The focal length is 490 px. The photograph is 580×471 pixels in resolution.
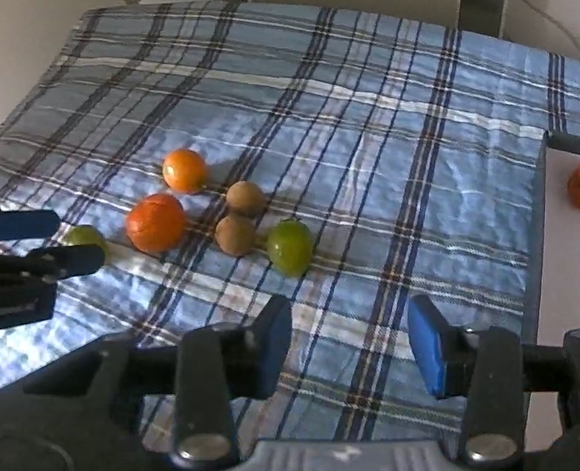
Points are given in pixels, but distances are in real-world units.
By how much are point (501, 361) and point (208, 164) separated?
1.044ft

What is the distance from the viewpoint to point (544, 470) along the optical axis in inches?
1.94

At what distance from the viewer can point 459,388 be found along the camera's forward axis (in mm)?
92

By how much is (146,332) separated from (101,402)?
21.2cm

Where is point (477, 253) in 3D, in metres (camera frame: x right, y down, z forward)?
(0.116, 0.013, 0.289)

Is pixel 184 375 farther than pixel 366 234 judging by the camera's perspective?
No

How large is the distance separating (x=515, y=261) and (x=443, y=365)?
220 millimetres

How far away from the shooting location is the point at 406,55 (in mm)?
432

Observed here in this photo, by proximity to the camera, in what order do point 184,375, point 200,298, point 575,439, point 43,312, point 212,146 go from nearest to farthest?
point 575,439
point 184,375
point 43,312
point 200,298
point 212,146

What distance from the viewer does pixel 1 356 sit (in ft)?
0.839

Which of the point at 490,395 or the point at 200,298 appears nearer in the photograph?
the point at 490,395

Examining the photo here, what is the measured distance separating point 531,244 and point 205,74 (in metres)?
0.341

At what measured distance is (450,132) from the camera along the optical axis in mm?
372

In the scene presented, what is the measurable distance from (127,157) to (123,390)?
1.113 feet

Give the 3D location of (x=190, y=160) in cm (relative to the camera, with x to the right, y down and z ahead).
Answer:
(-7.0, -5.1, 33.6)

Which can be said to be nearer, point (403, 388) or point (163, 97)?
point (403, 388)

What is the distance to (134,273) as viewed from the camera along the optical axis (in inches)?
11.98

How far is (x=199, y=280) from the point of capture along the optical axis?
0.297 m

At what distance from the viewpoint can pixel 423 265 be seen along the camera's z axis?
28.9cm

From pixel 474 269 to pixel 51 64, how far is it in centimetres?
52.9

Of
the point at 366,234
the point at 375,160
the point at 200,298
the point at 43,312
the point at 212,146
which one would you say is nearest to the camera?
the point at 43,312

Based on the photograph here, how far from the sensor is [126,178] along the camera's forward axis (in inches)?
14.38

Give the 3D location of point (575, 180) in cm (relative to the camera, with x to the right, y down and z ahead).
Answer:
(19.5, -3.5, 29.4)
